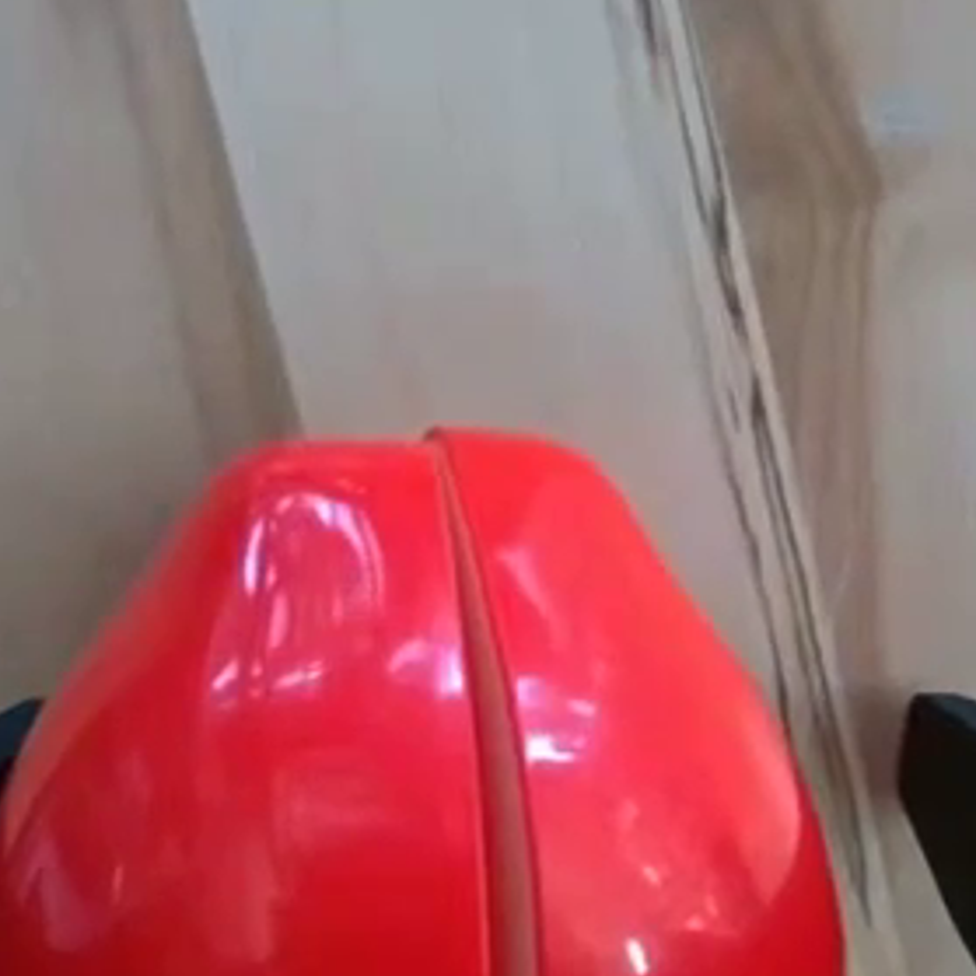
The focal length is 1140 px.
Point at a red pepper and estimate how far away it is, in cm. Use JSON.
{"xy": [414, 830], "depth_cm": 6.8}
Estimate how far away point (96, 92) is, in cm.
10.6
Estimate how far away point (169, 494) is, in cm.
11.1
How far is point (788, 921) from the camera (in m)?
0.08
